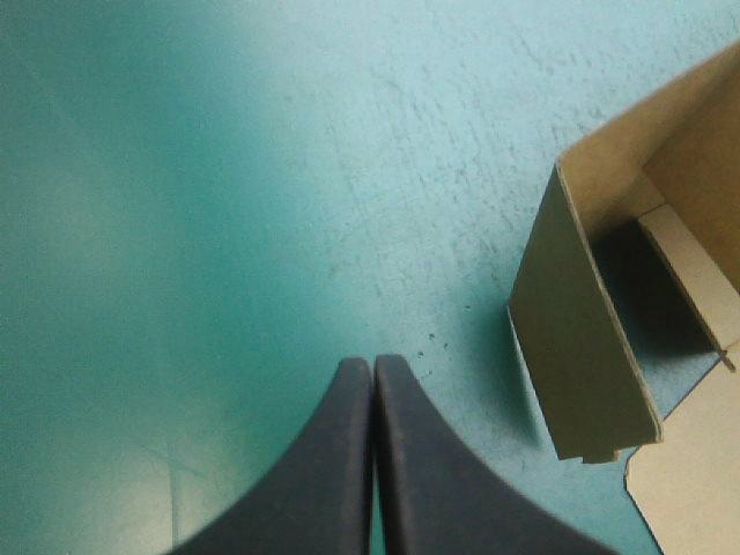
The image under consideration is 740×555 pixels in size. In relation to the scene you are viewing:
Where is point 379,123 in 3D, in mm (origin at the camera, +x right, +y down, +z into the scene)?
(10, -88, 399)

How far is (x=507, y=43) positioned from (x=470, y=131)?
0.239 ft

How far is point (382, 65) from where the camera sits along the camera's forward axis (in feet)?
1.34

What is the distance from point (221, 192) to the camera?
15.38 inches

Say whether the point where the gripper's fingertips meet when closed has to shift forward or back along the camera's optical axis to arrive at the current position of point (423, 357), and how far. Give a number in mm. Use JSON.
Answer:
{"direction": "forward", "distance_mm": 241}

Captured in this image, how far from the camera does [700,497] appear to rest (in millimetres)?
337

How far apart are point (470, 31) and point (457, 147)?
89 mm

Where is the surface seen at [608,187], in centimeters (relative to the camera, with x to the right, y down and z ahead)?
(12.4, -3.1, 29.2)

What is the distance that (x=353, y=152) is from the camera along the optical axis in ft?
1.29

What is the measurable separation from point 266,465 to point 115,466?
9.3cm

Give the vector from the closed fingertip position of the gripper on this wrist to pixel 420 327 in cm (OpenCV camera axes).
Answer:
(3.3, 1.9, 24.5)

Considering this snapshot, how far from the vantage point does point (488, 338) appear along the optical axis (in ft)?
1.19

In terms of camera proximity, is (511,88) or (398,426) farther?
(511,88)

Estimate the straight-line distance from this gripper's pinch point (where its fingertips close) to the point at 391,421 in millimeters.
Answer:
31

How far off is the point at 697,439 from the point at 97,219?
405 millimetres

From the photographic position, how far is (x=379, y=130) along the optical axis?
0.40 meters

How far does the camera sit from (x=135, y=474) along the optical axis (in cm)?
35.1

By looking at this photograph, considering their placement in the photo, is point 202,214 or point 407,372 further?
point 202,214

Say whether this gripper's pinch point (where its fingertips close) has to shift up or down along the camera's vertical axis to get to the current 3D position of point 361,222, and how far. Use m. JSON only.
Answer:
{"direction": "up", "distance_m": 0.049}

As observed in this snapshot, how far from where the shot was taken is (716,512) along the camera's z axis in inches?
13.19

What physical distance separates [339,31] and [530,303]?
0.24 metres

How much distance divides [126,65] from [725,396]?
17.84 inches

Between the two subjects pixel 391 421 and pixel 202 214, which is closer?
pixel 391 421

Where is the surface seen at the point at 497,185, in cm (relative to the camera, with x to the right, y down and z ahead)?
(8.9, -4.3, 38.5)

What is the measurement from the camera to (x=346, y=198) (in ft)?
1.27
